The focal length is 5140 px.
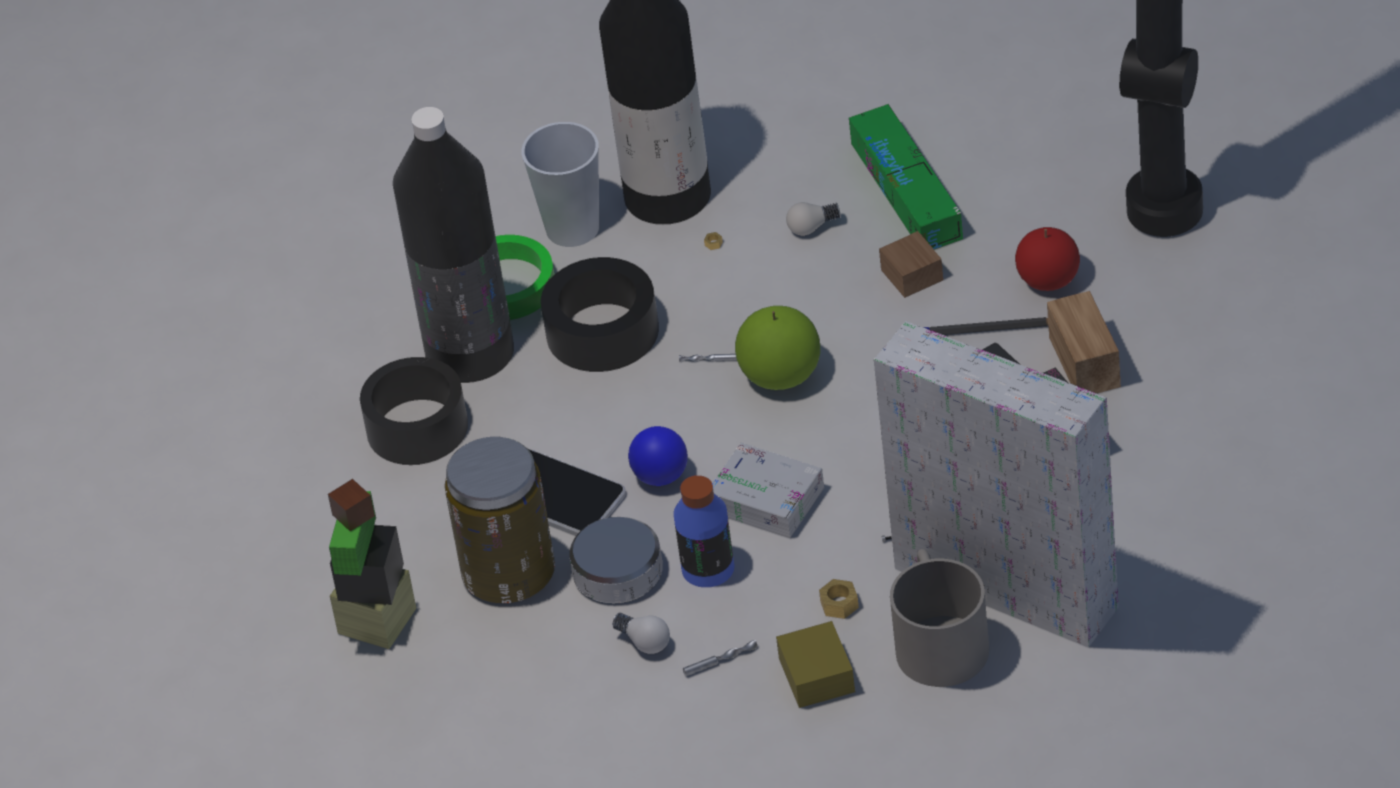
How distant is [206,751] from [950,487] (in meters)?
0.723

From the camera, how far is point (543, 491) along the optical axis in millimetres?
4887

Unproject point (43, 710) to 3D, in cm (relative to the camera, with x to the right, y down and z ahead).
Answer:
(-60.8, 29.3, 476.3)

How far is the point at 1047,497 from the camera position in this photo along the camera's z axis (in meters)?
4.578

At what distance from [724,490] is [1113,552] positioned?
1.297 feet

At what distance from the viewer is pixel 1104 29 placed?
5281 mm

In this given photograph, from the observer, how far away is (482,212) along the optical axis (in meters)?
4.880

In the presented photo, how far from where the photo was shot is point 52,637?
482.7 cm

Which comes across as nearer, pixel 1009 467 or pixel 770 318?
pixel 1009 467

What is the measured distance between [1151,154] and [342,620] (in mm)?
918

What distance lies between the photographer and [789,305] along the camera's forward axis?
5.043 meters

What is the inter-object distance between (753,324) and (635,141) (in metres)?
0.257

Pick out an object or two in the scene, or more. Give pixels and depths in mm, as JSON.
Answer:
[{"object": "ball", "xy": [657, 455], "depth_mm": 4849}, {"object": "box", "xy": [768, 489], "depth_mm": 4833}]

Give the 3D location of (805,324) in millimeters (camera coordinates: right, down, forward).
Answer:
(101, -67, 4928)

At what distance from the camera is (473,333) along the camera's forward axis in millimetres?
4965

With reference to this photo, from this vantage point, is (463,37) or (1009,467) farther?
(463,37)

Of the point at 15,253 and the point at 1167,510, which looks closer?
the point at 1167,510

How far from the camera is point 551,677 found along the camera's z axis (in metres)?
4.732
